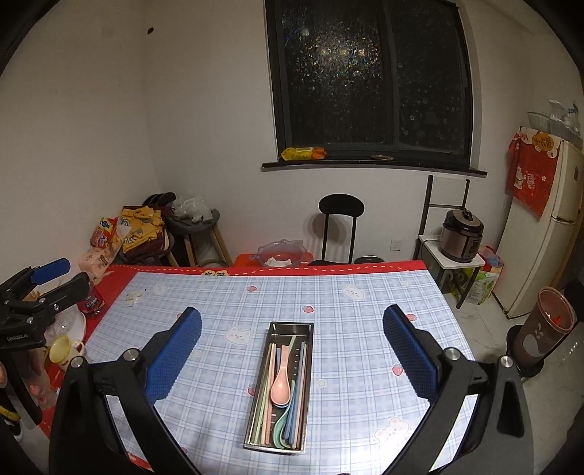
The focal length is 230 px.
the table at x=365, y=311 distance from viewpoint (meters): 0.533
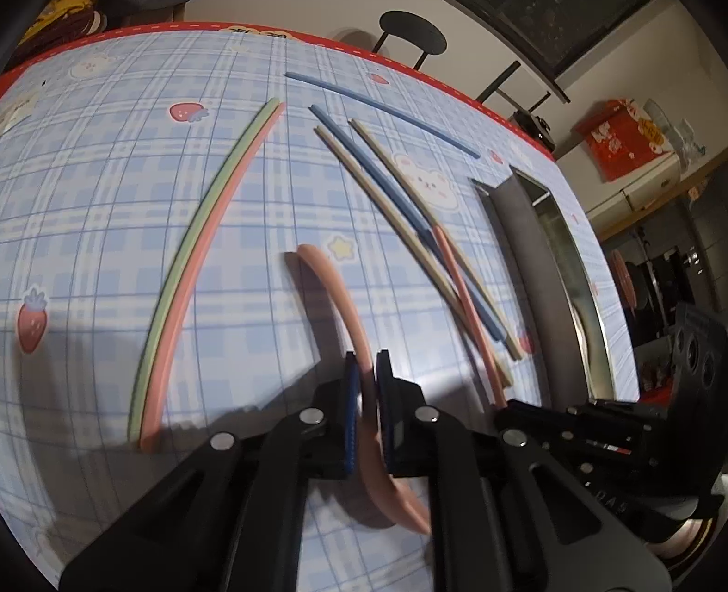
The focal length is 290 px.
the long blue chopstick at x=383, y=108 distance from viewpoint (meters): 0.228
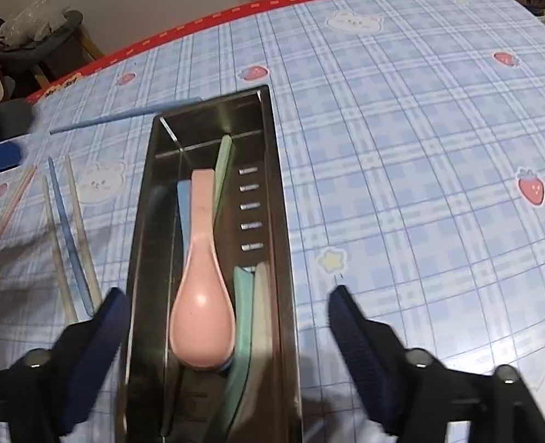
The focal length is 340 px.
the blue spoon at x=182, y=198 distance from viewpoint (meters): 0.234
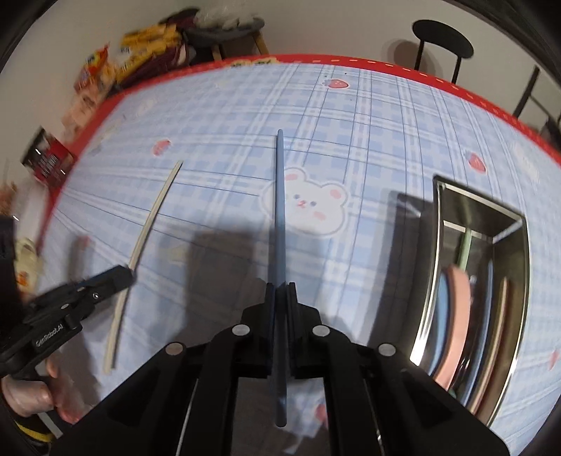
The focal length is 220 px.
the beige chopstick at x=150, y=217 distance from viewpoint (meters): 0.183
